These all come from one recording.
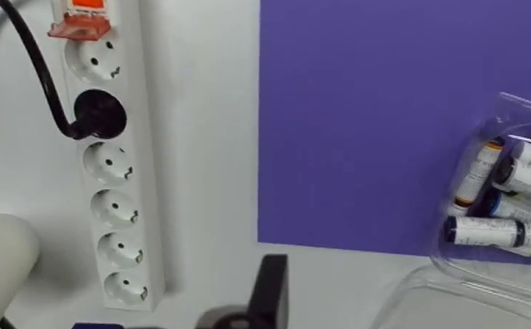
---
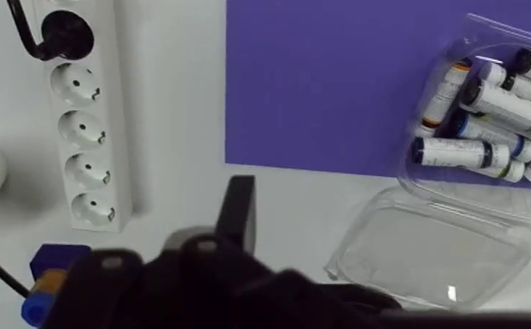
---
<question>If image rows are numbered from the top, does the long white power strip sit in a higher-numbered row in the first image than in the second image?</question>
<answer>yes</answer>
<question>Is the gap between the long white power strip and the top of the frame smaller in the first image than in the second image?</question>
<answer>no</answer>
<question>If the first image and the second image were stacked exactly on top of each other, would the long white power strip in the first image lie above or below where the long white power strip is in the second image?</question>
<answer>below</answer>
